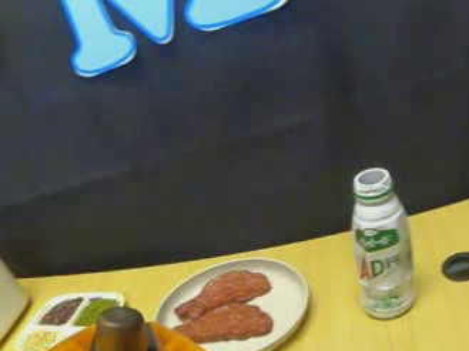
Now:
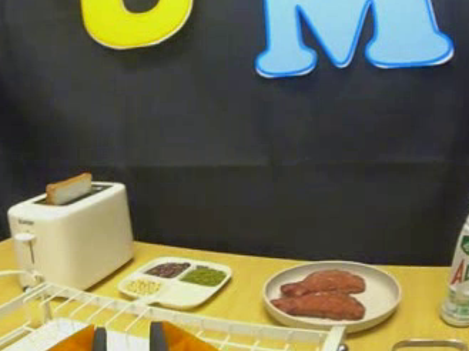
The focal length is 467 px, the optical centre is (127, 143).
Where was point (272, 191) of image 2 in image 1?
[144, 196]
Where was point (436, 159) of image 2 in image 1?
[310, 115]
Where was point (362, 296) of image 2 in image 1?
[268, 300]
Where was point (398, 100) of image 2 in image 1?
[243, 60]
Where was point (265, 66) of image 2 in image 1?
[84, 64]
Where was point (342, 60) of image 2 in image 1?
[164, 34]
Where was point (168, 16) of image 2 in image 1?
out of view
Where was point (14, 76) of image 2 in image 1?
out of view
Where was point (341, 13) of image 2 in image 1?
out of view
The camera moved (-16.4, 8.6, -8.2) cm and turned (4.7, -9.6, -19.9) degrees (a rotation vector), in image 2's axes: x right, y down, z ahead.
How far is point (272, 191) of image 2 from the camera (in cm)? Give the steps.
Match in image 1: (144, 196)
Lens distortion: too large to triangulate
Depth by eye ~ 83.9 cm
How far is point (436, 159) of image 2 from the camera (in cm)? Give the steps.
Match in image 1: (310, 115)
Lens distortion: too large to triangulate
Depth by eye ~ 66.9 cm
